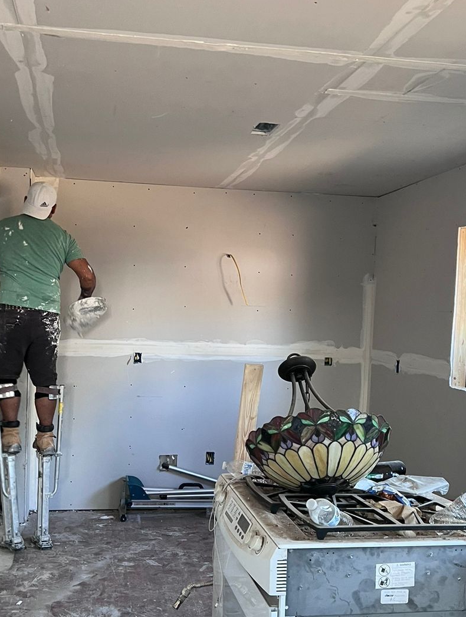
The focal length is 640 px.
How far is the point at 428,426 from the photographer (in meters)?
4.02

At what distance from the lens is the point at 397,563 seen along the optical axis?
1527 millimetres

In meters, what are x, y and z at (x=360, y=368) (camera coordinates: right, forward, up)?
(0.99, 5.02, -0.47)

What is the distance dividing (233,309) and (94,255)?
109 centimetres

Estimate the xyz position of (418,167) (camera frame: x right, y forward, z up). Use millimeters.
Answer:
(1102, 3979, 832)

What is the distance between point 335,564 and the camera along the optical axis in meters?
1.49

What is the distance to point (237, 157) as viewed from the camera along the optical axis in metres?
3.83

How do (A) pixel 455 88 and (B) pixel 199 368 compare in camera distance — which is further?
(B) pixel 199 368

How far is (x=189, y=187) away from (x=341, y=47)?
8.58 feet

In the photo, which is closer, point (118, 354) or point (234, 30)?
point (234, 30)

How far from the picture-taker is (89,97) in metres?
2.77

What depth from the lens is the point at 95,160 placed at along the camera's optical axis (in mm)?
3965

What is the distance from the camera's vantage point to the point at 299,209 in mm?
4956

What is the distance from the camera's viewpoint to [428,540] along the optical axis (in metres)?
1.55

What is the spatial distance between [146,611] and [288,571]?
178cm

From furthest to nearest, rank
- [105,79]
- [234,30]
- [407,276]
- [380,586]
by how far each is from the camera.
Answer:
[407,276] > [105,79] > [234,30] > [380,586]

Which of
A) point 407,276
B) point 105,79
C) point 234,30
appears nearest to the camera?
point 234,30

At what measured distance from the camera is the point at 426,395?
4100 millimetres

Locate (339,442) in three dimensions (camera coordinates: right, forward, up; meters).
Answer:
(0.28, 1.70, -0.36)

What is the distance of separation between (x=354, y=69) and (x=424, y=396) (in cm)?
235

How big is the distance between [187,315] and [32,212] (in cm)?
142

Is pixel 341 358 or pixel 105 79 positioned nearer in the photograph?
pixel 105 79

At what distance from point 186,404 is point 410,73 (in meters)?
2.94
